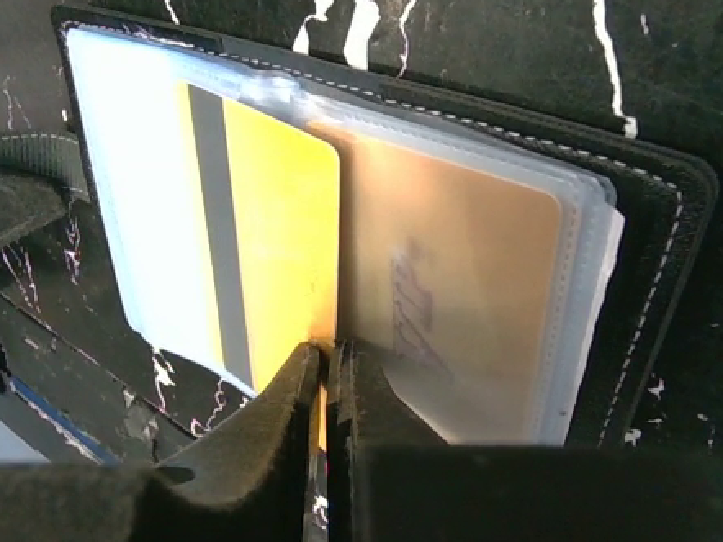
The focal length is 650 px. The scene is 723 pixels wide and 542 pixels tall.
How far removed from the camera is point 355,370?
0.120 metres

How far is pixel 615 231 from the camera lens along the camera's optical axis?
0.098 metres

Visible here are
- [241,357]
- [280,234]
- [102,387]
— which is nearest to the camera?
[280,234]

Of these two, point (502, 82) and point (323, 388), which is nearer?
point (502, 82)

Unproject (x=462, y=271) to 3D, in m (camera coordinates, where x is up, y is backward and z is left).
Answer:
(0.000, -0.119, -0.019)

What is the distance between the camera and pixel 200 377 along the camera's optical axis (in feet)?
0.715

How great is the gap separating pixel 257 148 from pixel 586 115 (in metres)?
0.066

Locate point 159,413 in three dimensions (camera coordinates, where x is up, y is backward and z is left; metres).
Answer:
(-0.057, -0.256, 0.080)

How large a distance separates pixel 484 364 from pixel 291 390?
0.040 m

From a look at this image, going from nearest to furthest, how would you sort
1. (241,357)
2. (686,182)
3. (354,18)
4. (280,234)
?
(686,182) → (354,18) → (280,234) → (241,357)

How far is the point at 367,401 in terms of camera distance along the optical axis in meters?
0.102

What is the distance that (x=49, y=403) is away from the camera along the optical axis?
1.109 feet

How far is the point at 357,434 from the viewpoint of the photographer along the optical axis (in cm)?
8.7

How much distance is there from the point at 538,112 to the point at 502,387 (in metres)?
0.053

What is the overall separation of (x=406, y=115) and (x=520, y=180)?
2.5cm

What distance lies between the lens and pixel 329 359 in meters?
0.147

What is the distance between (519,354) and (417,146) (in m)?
0.043

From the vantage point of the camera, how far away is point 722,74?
0.088 m

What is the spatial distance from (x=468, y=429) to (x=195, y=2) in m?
0.110

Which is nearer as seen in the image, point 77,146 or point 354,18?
point 354,18

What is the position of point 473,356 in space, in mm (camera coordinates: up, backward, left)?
(-17, -126, -22)

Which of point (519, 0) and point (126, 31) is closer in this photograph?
point (519, 0)

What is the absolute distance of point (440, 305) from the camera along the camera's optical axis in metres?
0.125
